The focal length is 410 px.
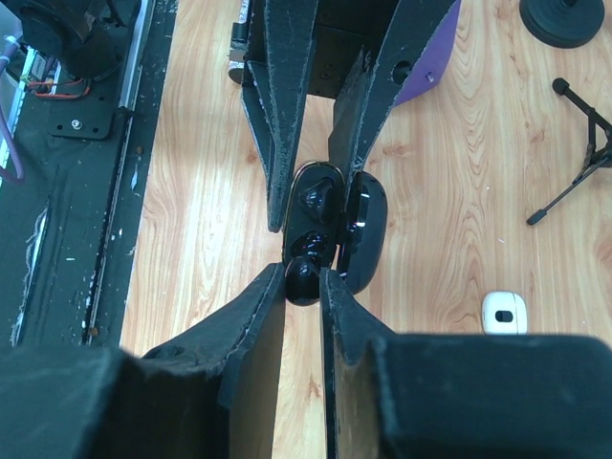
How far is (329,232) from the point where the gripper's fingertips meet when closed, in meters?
0.028

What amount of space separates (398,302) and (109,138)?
0.378m

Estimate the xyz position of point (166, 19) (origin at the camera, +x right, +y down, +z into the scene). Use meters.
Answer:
(-0.177, -0.268, 0.523)

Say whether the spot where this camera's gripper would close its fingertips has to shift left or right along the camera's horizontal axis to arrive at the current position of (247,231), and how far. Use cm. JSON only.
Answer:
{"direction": "left", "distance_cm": 6.4}

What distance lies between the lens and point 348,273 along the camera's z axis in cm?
16.1

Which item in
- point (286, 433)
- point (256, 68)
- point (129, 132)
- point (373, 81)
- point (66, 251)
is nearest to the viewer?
point (373, 81)

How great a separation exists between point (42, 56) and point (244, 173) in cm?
28.8

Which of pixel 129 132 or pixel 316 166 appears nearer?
pixel 316 166

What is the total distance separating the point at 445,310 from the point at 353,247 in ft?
1.077

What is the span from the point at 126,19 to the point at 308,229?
479 mm

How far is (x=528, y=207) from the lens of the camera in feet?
1.566

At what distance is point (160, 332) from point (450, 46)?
0.441 metres

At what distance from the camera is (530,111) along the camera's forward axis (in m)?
0.508

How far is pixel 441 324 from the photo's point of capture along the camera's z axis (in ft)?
1.452

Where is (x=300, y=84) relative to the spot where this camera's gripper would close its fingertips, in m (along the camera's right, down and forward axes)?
(-0.001, -0.074, 0.011)

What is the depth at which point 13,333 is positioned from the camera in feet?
1.382

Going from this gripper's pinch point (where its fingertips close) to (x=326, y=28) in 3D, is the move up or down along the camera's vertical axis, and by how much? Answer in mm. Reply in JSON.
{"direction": "up", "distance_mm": 104}

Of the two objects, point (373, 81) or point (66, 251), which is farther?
point (66, 251)

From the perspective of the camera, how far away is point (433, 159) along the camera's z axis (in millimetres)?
488

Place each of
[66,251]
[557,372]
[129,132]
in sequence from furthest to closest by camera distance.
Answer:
[129,132] → [66,251] → [557,372]

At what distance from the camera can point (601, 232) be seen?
47.3cm

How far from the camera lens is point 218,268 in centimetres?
45.0

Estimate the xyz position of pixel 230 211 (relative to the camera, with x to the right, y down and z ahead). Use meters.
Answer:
(-0.084, -0.020, 0.465)

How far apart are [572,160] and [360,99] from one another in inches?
17.61

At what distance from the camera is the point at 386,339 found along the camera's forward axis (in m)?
0.034

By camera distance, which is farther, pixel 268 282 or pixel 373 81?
pixel 373 81

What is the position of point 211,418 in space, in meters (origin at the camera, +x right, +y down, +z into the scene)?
(-0.013, 0.025, 0.056)
